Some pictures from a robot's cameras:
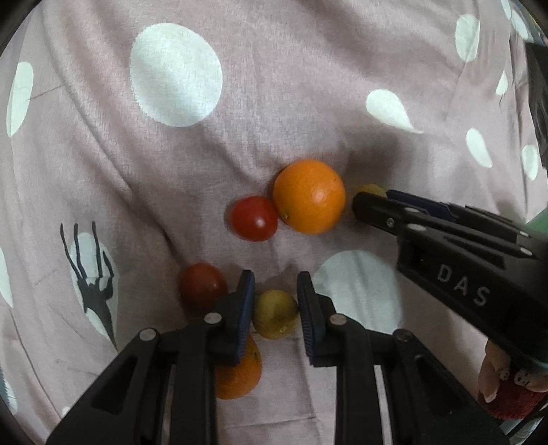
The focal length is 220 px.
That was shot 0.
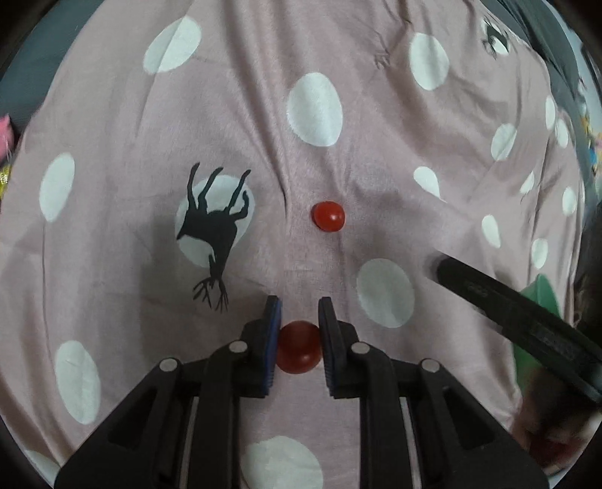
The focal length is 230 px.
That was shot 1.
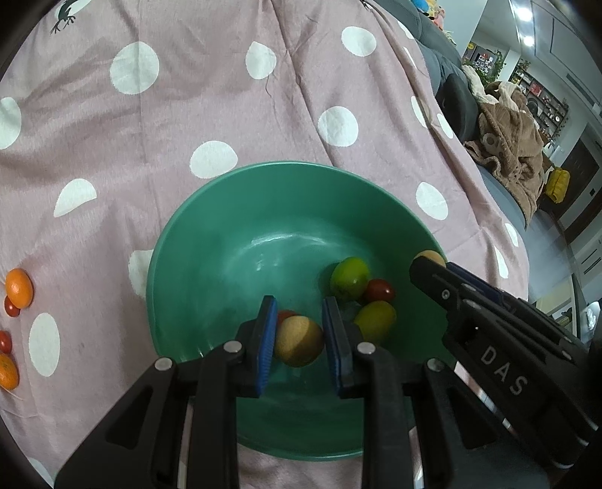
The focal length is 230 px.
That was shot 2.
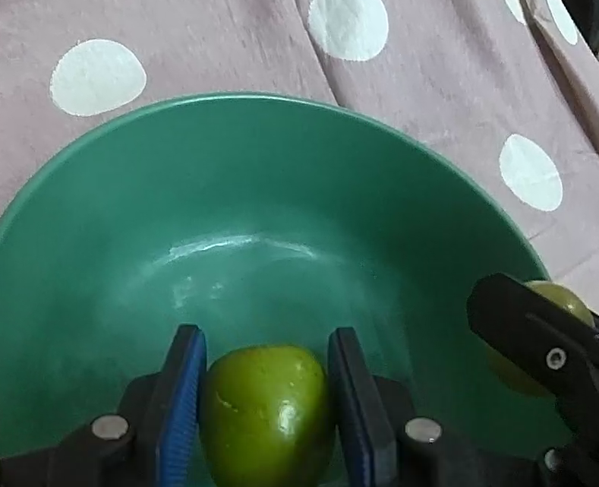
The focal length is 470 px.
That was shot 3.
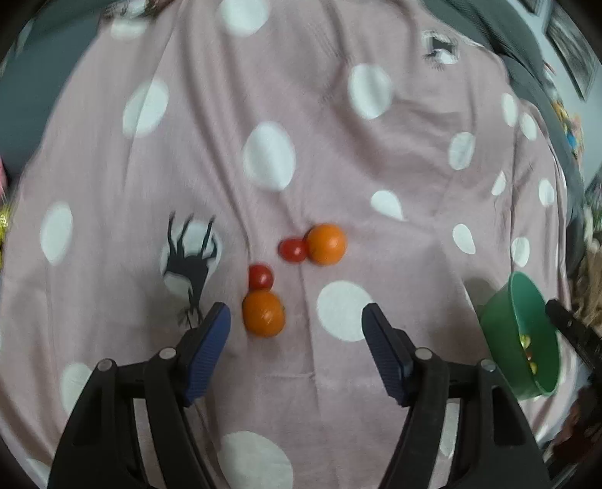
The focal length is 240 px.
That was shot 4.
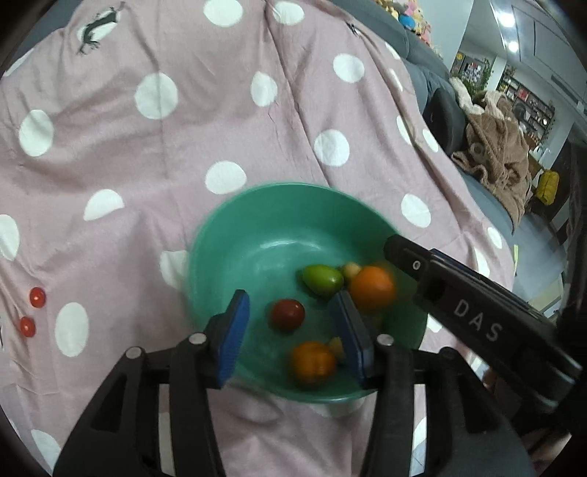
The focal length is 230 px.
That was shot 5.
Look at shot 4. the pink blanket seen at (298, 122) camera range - 25.6 cm.
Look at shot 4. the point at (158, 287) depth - 18.9 cm.
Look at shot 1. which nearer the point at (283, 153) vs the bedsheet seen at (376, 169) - The point at (283, 153).
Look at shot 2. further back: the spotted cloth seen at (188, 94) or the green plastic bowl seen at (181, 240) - The spotted cloth.
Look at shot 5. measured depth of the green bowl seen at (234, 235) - 21.8 cm.
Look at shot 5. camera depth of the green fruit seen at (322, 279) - 22.2 cm.
